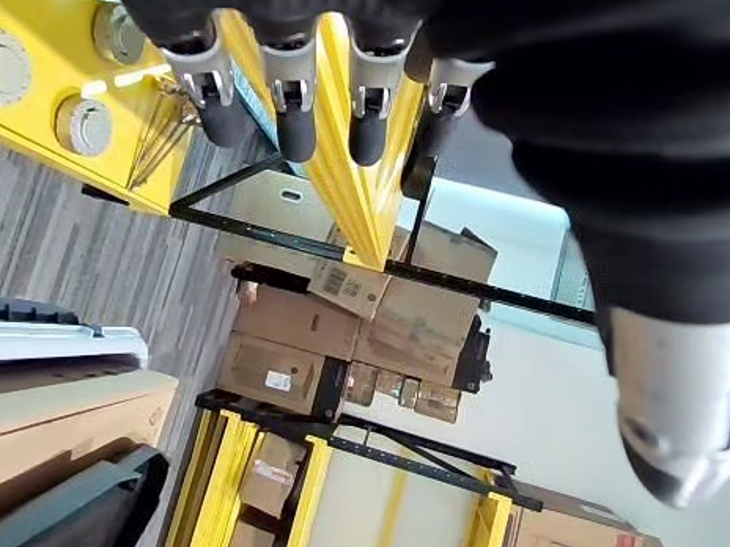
Query: Report the depth value at pixel (x=425, y=450).
1. 15ft 2. 7ft 3. 3ft
Result: 2
Query: Report the depth value at pixel (x=356, y=483).
1. 15ft 2. 7ft
Result: 2
Query: Report the depth value at pixel (x=364, y=517).
1. 7ft 2. 4ft 3. 12ft
Result: 1
